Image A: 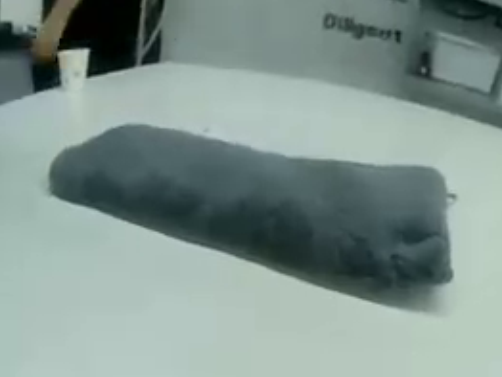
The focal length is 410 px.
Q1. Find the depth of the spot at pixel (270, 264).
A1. 0.294 metres.

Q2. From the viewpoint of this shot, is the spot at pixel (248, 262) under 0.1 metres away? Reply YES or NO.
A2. NO.

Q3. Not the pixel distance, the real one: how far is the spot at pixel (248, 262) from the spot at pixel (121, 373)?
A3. 0.130 metres.

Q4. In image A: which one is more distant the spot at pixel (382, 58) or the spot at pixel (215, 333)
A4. The spot at pixel (382, 58).

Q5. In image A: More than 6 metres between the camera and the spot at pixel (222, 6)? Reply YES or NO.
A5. NO.

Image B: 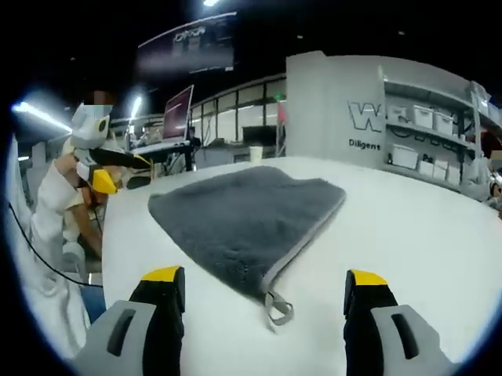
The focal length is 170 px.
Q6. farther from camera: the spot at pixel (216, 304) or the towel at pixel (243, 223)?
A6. The towel at pixel (243, 223).

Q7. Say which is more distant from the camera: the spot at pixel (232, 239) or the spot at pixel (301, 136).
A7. The spot at pixel (301, 136).

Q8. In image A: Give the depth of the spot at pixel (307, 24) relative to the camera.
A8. 2.548 metres.

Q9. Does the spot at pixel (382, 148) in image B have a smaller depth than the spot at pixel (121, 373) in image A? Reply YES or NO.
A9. NO.

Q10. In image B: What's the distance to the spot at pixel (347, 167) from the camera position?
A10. 0.810 metres.

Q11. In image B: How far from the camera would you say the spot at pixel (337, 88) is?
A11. 2.102 metres.

